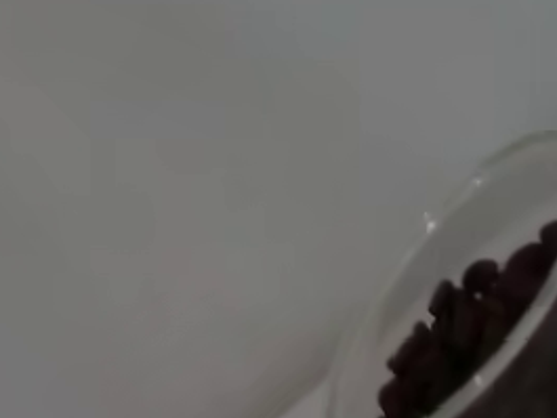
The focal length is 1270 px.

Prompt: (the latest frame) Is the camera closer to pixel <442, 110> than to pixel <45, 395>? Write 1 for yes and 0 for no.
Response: 1

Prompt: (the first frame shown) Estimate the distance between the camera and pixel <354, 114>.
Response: The depth of pixel <354, 114> is 49.5 centimetres.

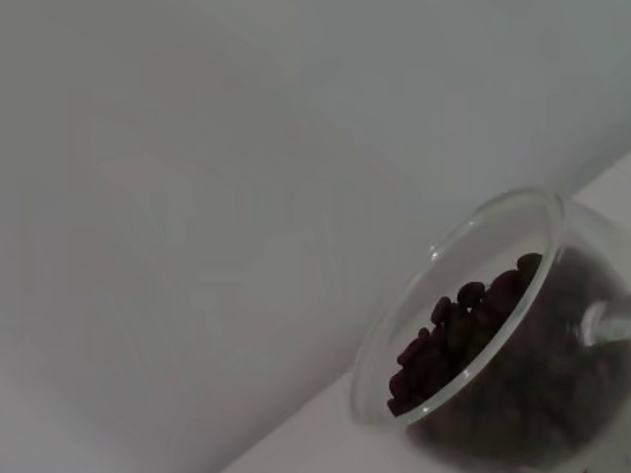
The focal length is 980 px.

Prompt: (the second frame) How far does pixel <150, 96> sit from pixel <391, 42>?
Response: The distance separating pixel <391, 42> and pixel <150, 96> is roughly 12.1 centimetres.

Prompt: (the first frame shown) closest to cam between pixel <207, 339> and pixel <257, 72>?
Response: From the camera's viewpoint, the closer of pixel <207, 339> and pixel <257, 72> is pixel <257, 72>.

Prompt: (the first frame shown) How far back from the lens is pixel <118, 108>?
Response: As far as I can tell, pixel <118, 108> is 50.1 centimetres from the camera.

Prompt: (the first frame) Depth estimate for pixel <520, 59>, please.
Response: Pixel <520, 59> is at a depth of 47.7 centimetres.

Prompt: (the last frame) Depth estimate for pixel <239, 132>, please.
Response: The range from the camera to pixel <239, 132> is 48.8 centimetres.

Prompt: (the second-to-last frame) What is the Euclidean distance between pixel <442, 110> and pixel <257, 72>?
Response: The distance of pixel <442, 110> from pixel <257, 72> is about 7.2 centimetres.

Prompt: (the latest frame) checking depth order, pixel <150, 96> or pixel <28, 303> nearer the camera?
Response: Between pixel <28, 303> and pixel <150, 96>, the nearer to the camera turns out to be pixel <150, 96>.

